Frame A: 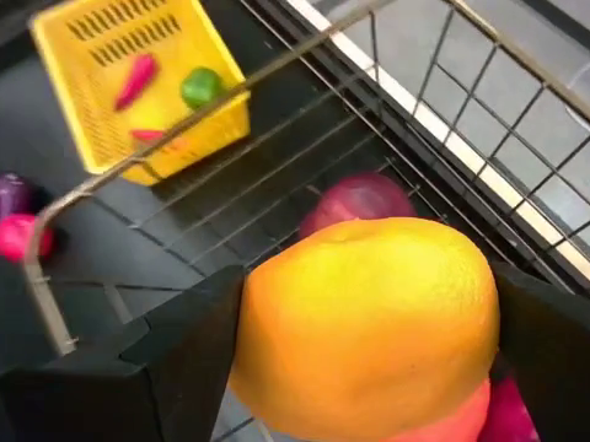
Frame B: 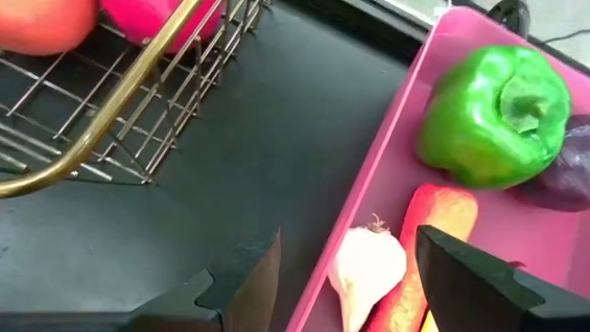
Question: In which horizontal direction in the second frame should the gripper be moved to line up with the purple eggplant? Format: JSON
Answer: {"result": "right"}

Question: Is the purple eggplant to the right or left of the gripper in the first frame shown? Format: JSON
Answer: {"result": "left"}

